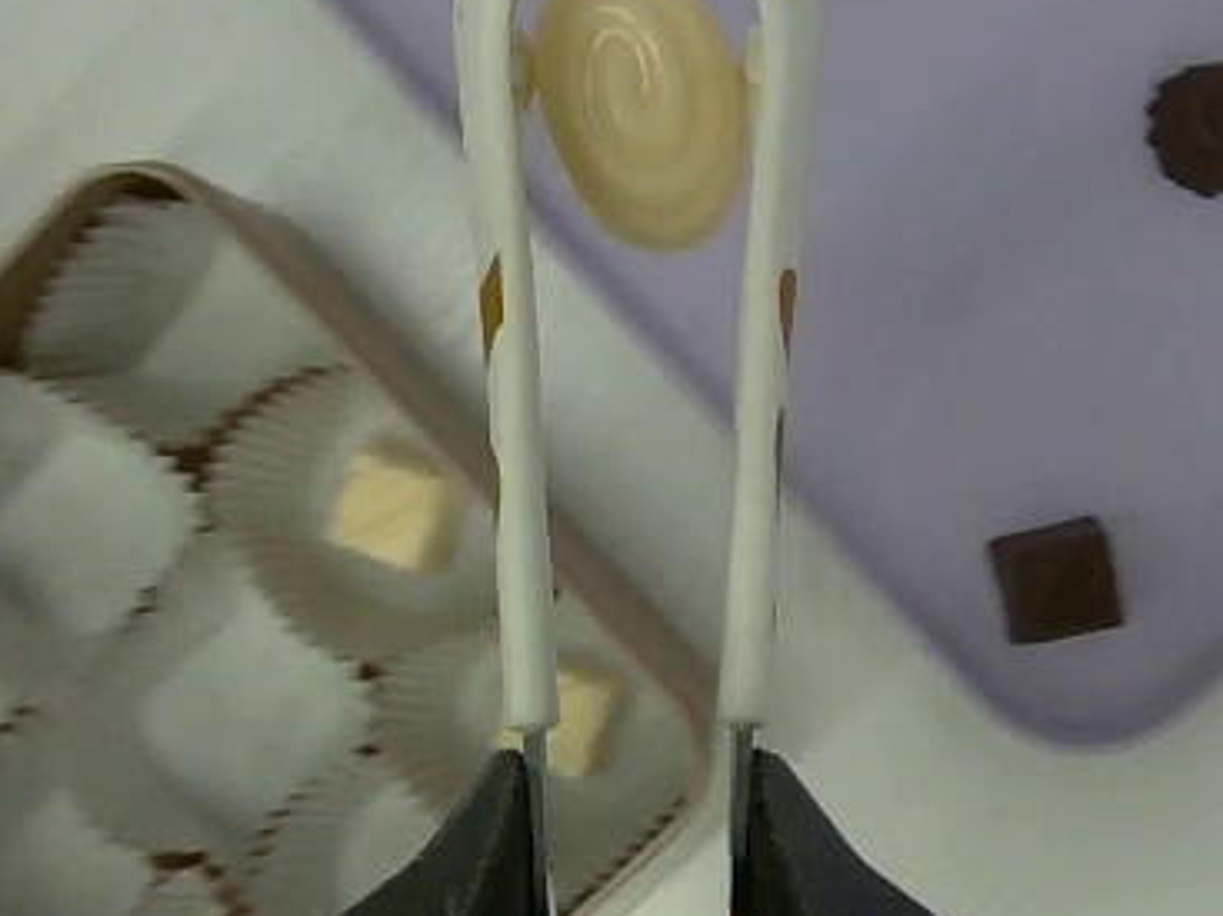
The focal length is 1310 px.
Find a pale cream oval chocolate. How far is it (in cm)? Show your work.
Position in the image: (638, 74)
Endpoints: (553, 141), (732, 52)
Size in pixels = √((732 − 553)² + (141 − 52)²) = 200 px
Physical size ≈ 2.3 cm
Distance = focal length × physical size ÷ size in pixels = 1310 × 2.3 ÷ 200 = 15.1 cm
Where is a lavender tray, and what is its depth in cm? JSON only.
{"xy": [1044, 338], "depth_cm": 30.9}
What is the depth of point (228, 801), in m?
0.324
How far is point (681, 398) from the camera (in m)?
0.318
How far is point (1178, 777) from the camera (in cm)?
31.9
